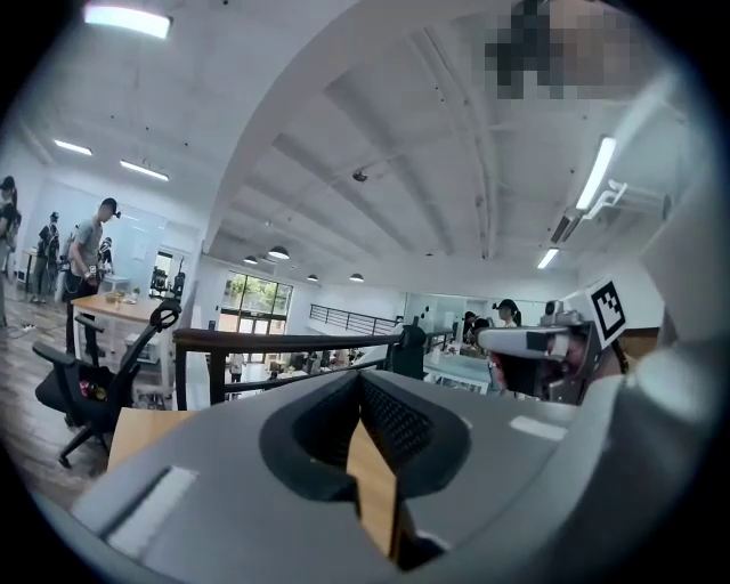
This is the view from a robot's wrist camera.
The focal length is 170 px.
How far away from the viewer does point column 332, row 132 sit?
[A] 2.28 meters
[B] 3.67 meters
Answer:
[A]
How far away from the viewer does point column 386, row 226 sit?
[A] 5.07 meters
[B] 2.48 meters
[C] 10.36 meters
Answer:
[A]
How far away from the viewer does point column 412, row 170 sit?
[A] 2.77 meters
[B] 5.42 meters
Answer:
[A]
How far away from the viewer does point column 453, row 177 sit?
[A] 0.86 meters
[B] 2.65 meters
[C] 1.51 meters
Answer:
[B]
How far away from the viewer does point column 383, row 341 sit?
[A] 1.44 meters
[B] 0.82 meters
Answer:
[A]
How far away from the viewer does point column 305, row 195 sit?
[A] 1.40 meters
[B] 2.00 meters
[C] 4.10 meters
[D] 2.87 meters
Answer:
[C]
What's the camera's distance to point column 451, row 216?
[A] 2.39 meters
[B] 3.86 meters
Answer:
[B]
